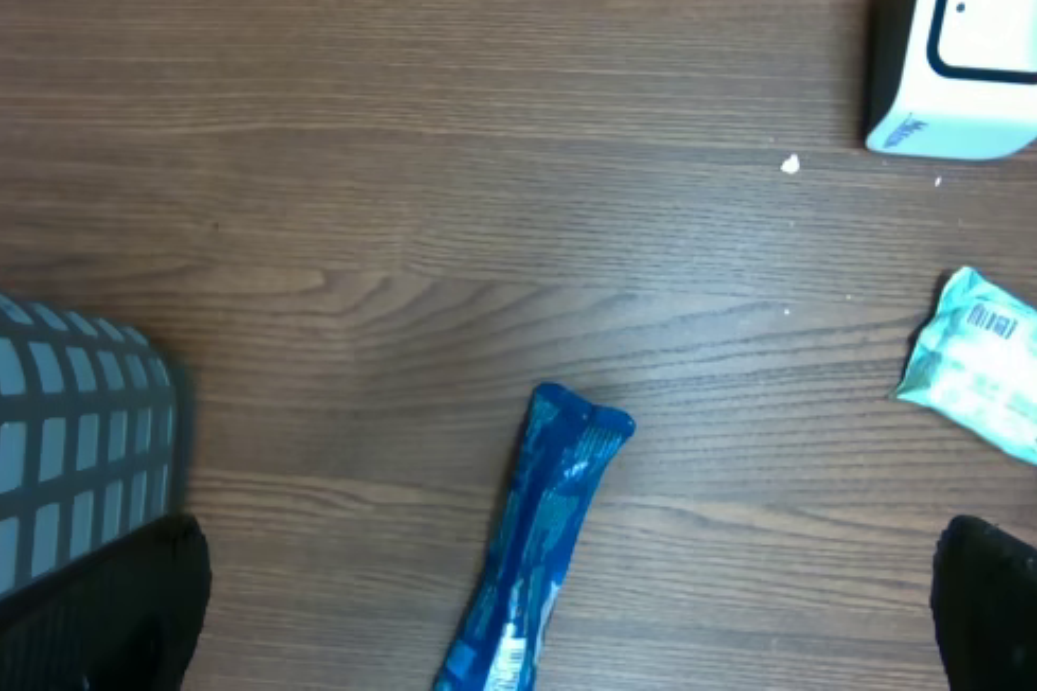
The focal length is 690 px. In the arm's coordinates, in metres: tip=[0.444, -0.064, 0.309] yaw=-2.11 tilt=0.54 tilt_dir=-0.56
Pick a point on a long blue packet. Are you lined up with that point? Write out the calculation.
Long blue packet: pixel (579, 433)
Where the gripper would land: (551, 418)
Offset right in the image ≈ 0.015 m
Offset up in the image ≈ -0.007 m
Image right, in the arm's axes = (cos(yaw), sin(yaw)) = (cos(-2.11), sin(-2.11)) = (-0.513, -0.858)
Image up, in the arm's axes = (-sin(yaw), cos(yaw)) = (0.858, -0.513)
Move = offset right × image right + offset up × image up = 0.015 × (-0.513, -0.858) + (-0.007) × (0.858, -0.513) = (-0.014, -0.009) m
Goal = tip + move = (0.444, -0.064) + (-0.014, -0.009) = (0.430, -0.073) m
Distance to move = √((-0.014)² + (-0.009)²) = 0.017 m
Lined up (within 0.02 m)? 0.017 < 0.02, so yes
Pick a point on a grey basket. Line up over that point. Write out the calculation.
Grey basket: pixel (32, 395)
Where the gripper would land: (551, 418)
Offset right in the image ≈ -0.196 m
Offset up in the image ≈ 0.014 m
Image right, in the arm's axes = (cos(yaw), sin(yaw)) = (cos(-2.11), sin(-2.11)) = (-0.513, -0.858)
Image up, in the arm's axes = (-sin(yaw), cos(yaw)) = (0.858, -0.513)
Move = offset right × image right + offset up × image up = -0.196 × (-0.513, -0.858) + 0.014 × (0.858, -0.513) = (0.113, 0.161) m
Goal = tip + move = (0.444, -0.064) + (0.113, 0.161) = (0.557, 0.097) m
Distance to move = √(0.113² + 0.161²) = 0.197 m
Lined up to begin with (within 0.02 m)? 0.197 ≥ 0.02, so no
